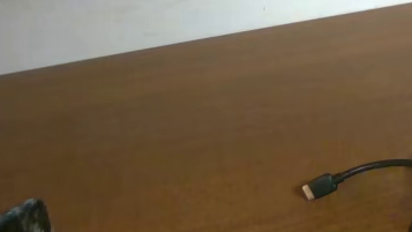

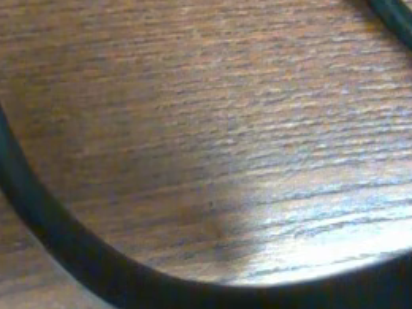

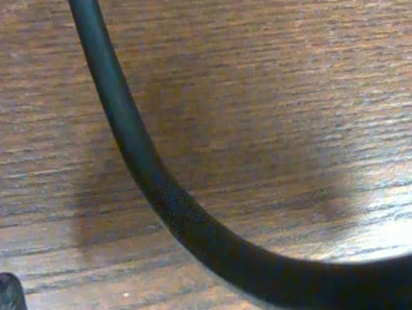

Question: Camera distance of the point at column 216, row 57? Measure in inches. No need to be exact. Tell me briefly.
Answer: 4in from the camera.

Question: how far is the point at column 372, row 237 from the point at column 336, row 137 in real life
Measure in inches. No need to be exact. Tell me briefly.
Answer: ~1in

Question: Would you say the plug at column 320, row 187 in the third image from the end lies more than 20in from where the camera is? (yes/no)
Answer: no

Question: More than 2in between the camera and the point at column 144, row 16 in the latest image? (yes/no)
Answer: yes

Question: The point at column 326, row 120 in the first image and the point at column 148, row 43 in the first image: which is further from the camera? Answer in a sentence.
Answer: The point at column 148, row 43 in the first image is more distant.

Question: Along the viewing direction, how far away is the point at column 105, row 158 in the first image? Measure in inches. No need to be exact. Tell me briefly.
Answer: 16in.

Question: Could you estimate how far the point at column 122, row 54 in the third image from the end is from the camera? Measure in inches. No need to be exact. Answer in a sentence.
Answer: The point at column 122, row 54 in the third image from the end sits about 25in away.

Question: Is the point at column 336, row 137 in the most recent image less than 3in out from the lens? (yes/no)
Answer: no

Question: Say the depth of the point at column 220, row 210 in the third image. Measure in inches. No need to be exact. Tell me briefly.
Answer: 5in, roughly.

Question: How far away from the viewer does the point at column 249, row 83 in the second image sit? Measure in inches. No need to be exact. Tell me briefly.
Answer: Approximately 5in.

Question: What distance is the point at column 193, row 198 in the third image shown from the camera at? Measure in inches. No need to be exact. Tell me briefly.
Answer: Roughly 5in from the viewpoint.

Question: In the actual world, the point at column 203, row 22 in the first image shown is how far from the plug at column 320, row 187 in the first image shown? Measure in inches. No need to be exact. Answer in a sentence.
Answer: I'd say 15in.

